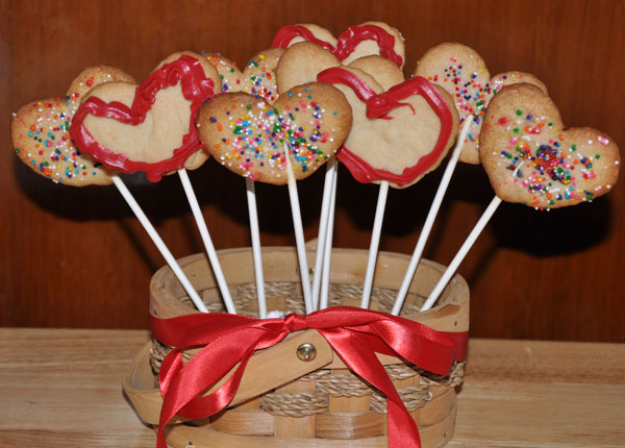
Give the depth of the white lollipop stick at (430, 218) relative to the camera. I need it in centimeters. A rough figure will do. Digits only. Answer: 55
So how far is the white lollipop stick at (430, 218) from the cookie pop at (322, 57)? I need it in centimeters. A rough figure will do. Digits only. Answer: 9
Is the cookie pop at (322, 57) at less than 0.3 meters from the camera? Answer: no
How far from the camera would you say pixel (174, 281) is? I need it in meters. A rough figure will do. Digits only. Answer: 0.56
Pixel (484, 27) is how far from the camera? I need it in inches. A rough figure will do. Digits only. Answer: 25
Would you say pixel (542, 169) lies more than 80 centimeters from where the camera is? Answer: no
